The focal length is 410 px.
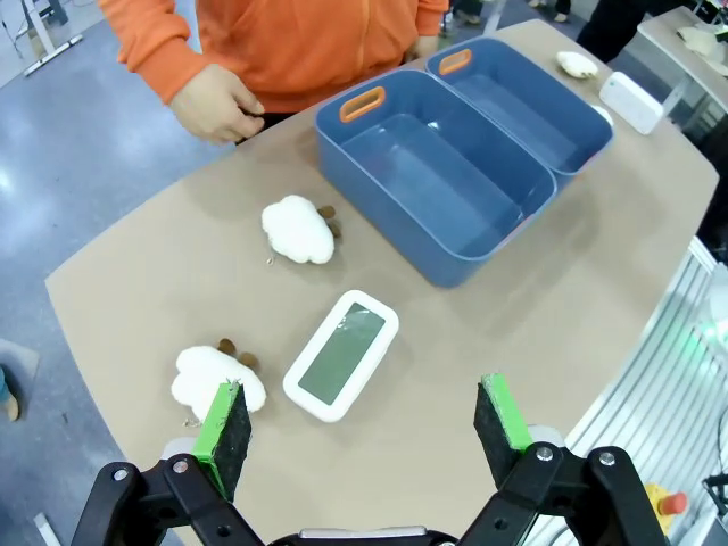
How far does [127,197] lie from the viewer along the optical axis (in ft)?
5.163

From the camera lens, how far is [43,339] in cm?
128.0

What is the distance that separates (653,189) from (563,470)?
755mm

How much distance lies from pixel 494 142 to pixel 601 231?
0.226m

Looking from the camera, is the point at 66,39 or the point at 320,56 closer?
the point at 320,56

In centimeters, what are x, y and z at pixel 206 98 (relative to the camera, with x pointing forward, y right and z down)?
(42.5, -18.3, -21.0)

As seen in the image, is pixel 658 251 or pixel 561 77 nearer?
pixel 658 251

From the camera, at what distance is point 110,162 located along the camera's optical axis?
165.1cm

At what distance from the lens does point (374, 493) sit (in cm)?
40.1

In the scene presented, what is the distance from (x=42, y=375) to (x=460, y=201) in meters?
1.605

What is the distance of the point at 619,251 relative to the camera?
1.824ft

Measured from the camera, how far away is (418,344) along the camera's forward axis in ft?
1.555

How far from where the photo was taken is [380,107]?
1.875 ft

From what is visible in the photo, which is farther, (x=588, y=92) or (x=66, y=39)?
(x=66, y=39)

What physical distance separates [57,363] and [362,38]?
5.007 ft

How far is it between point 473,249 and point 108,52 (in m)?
2.756

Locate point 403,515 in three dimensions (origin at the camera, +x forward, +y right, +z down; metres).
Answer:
(0.391, 0.042, 0.254)

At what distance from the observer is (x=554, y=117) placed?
0.621 m

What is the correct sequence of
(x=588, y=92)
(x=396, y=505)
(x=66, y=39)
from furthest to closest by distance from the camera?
(x=66, y=39), (x=588, y=92), (x=396, y=505)

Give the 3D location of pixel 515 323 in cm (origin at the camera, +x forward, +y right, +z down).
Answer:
(49.4, 19.1, 5.6)

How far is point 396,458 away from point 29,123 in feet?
8.836

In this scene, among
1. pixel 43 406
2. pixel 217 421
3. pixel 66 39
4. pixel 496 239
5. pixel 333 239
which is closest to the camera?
pixel 217 421

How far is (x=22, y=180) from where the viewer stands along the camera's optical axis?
62.27 inches
